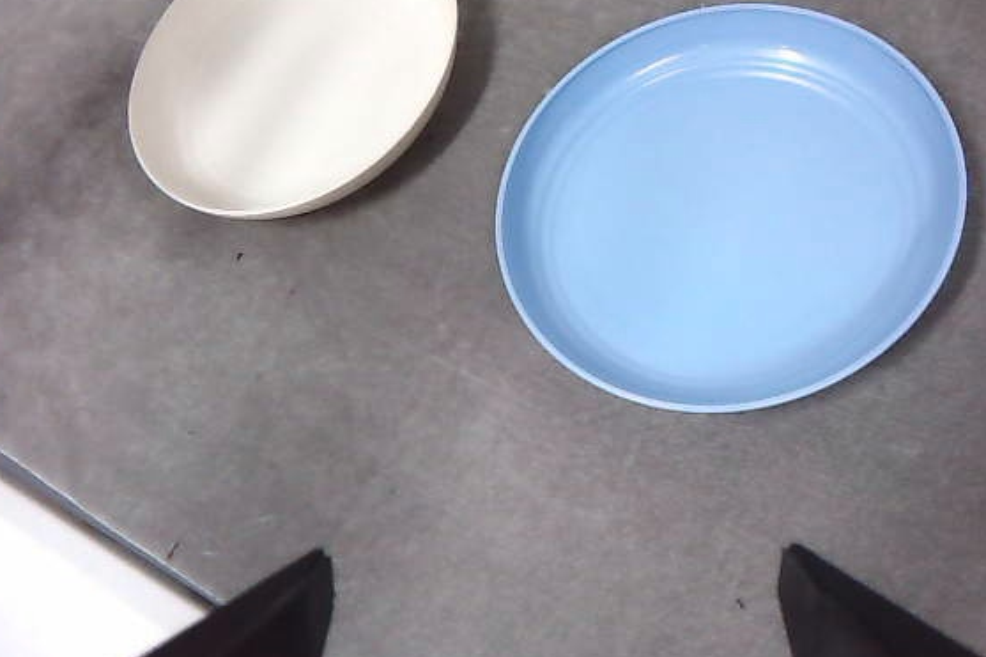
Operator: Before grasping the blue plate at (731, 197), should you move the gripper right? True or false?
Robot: True.
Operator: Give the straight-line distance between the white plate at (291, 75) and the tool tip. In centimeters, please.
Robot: 42.7
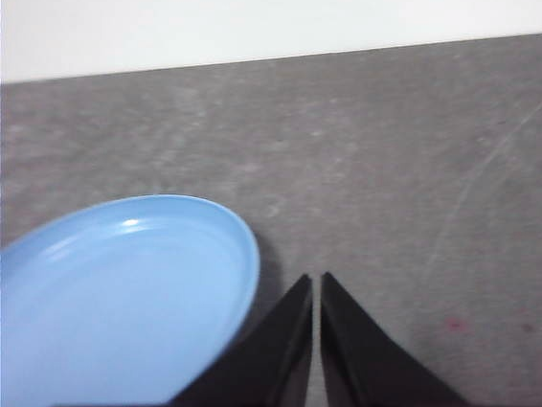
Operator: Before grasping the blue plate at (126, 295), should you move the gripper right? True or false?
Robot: False.
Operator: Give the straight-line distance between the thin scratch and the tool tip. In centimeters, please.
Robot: 28.7
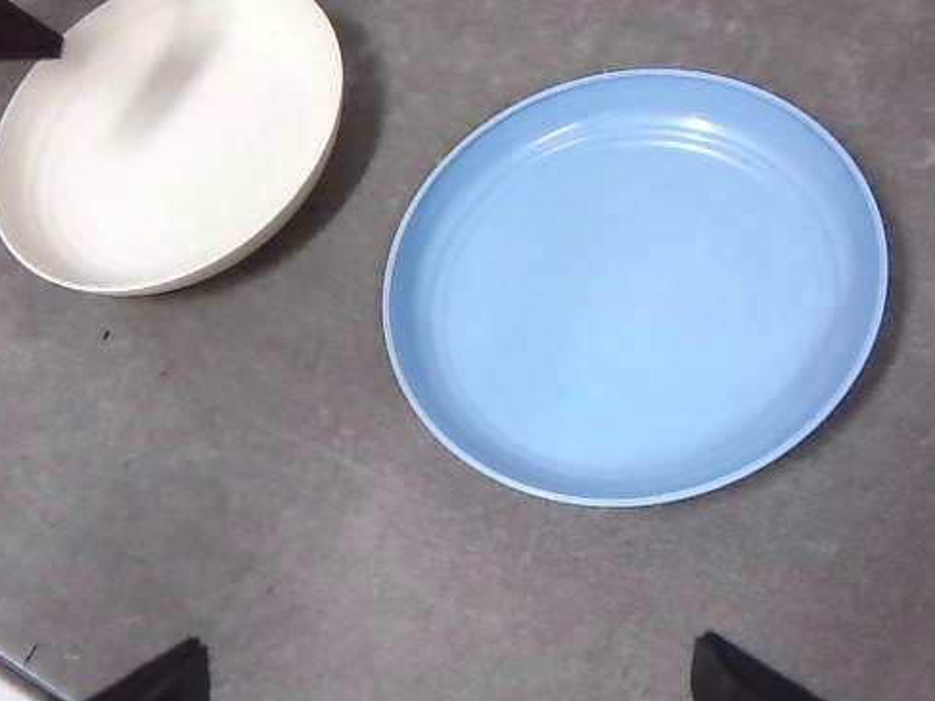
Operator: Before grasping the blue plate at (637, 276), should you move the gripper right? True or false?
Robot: True.
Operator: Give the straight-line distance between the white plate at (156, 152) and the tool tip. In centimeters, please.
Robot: 42.3
